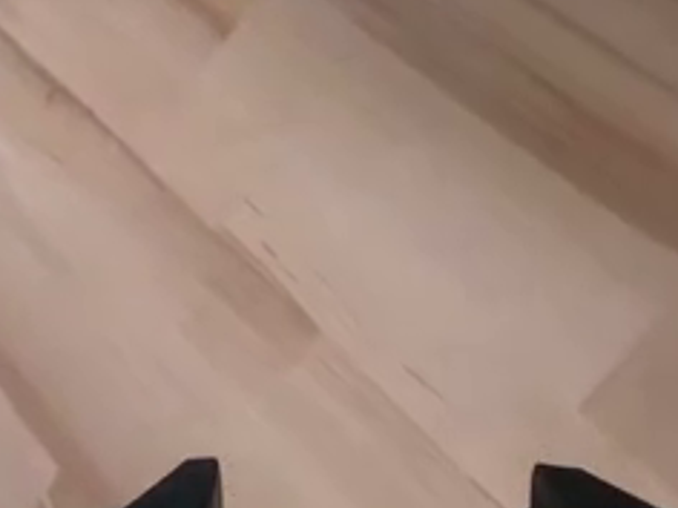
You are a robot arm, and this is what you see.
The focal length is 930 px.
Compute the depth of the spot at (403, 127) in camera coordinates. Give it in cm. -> Approximately 41.1 centimeters.
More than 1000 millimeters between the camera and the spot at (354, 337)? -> nope
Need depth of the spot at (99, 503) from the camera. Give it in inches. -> 17.0 inches or so.
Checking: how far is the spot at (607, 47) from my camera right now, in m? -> 0.381 meters.
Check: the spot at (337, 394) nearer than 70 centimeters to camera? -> yep
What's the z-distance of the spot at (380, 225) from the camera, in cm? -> Maybe 40.4 centimeters.
